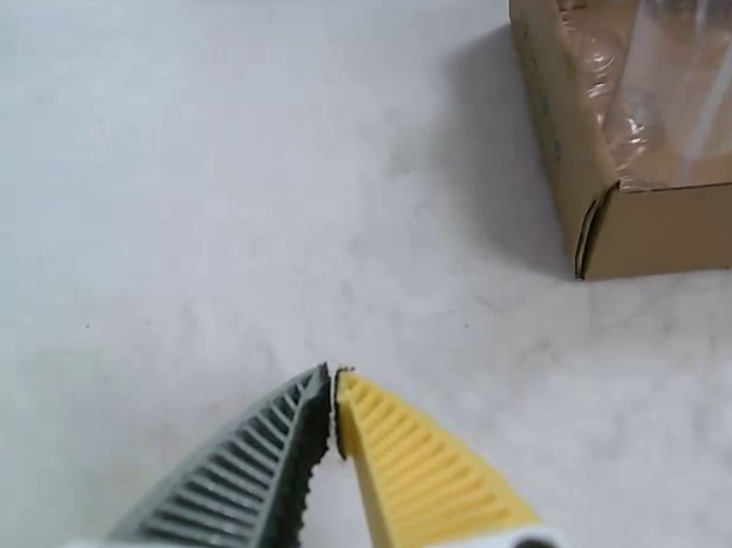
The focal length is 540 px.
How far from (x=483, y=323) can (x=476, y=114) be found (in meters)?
0.108

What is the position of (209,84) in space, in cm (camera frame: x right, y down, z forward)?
(-8.8, -10.7, 30.6)

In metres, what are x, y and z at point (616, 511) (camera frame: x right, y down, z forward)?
(0.074, 0.071, 0.161)

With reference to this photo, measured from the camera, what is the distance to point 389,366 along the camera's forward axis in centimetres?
19.9

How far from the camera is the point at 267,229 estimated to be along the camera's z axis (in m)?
0.244

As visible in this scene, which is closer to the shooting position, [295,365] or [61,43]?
[295,365]

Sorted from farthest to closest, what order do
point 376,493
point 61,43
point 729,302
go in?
point 61,43 > point 729,302 > point 376,493

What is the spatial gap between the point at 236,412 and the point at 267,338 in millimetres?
31

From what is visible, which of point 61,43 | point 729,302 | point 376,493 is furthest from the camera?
point 61,43

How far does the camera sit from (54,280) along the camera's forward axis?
0.249m

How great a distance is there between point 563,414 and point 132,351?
6.60 inches

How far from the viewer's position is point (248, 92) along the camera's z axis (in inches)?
11.65

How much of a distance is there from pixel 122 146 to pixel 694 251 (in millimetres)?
272

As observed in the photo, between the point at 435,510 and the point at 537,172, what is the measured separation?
176mm

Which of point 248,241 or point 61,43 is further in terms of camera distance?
point 61,43

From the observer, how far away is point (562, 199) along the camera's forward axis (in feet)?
0.695

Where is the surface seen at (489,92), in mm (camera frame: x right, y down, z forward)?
(59, -87, 260)

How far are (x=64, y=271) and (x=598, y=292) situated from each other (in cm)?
23.1

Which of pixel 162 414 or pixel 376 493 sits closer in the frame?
pixel 376 493

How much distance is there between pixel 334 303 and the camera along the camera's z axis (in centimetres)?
21.7

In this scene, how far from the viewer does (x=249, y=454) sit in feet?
0.323

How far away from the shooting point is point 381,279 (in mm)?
219

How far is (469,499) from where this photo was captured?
8.9 cm
